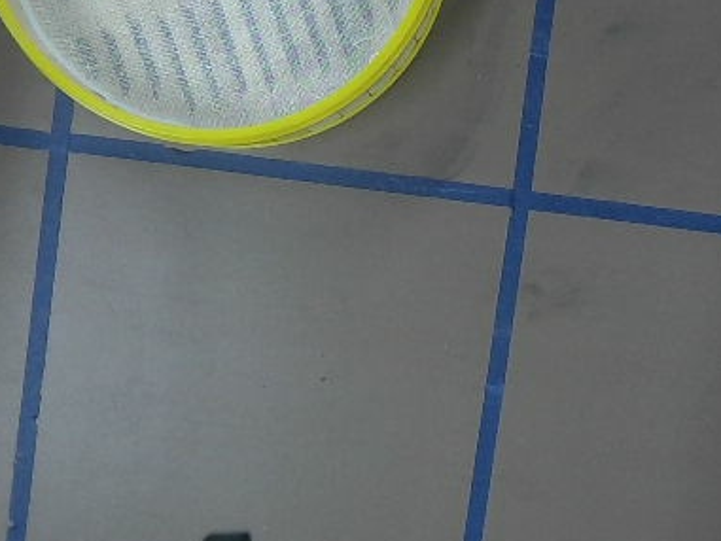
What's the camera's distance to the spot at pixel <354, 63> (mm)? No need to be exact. 430 mm
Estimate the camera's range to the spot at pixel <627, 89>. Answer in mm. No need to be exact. 449 mm
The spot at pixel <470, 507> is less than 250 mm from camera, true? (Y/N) N
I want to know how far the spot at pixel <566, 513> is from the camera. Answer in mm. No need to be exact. 481 mm
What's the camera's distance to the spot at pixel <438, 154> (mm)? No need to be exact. 460 mm
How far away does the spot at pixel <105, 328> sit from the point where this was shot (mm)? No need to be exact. 486 mm
